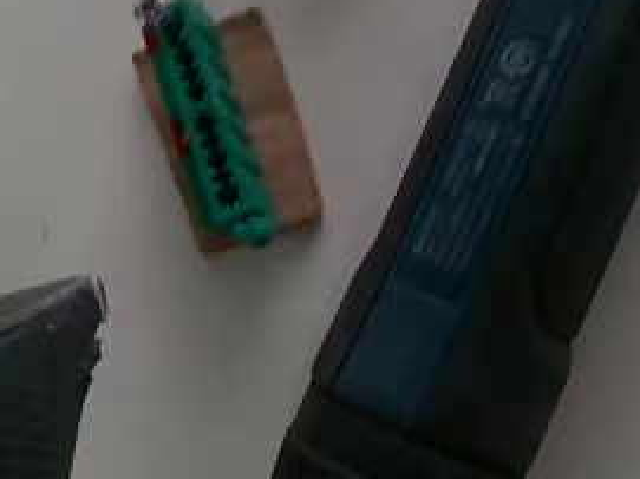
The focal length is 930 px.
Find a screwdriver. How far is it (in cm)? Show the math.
Position in the image: (440, 369)
Edges: (402, 183), (605, 268)
Apparent size = √((605 − 402)² + (268 − 183)²) = 220 px
Physical size ≈ 3.4 cm
Depth = focal length × physical size ÷ apparent size = 930 × 3.4 ÷ 220 = 14.4 cm
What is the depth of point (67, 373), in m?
0.092
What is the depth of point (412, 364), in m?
0.138
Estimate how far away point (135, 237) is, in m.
0.188
